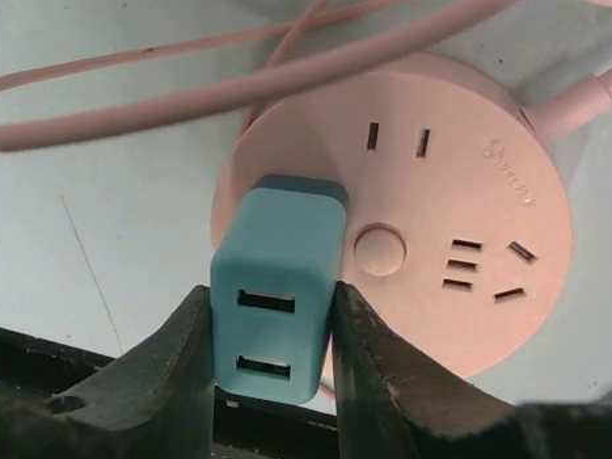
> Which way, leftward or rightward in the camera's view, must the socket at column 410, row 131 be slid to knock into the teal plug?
Leftward
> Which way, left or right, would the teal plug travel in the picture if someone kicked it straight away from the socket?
Left
